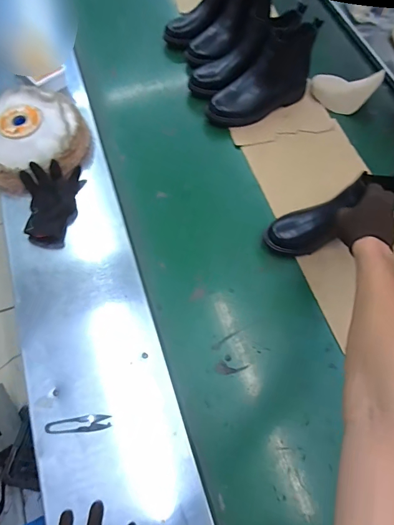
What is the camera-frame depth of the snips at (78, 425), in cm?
57.3
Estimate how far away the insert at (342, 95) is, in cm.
84.7
